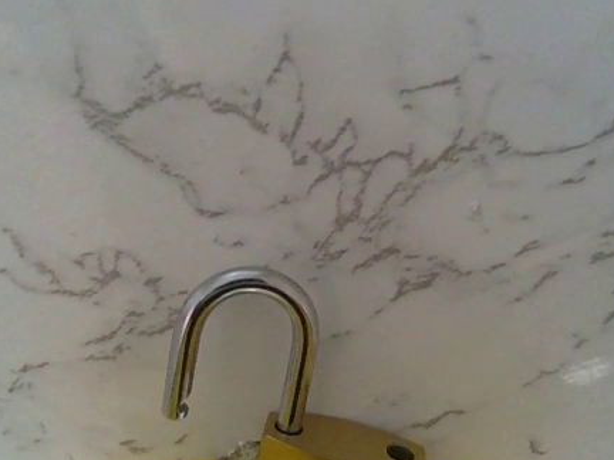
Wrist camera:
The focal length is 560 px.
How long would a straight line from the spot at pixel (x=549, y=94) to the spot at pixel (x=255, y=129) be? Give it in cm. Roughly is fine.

4

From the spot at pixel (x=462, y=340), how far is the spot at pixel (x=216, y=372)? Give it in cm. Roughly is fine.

4

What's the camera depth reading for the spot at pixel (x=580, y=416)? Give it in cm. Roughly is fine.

9

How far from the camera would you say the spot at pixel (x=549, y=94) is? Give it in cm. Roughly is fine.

8

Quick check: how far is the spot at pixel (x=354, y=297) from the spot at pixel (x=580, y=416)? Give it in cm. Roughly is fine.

4

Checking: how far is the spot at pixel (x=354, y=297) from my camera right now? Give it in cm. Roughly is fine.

8

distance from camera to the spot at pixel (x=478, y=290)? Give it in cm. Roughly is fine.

8

